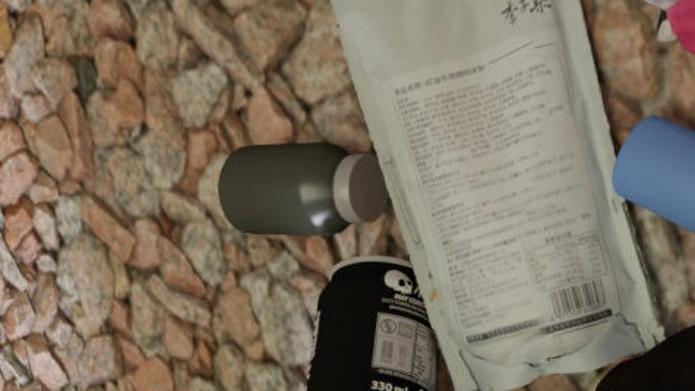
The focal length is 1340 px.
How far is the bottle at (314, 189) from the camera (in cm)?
87.4
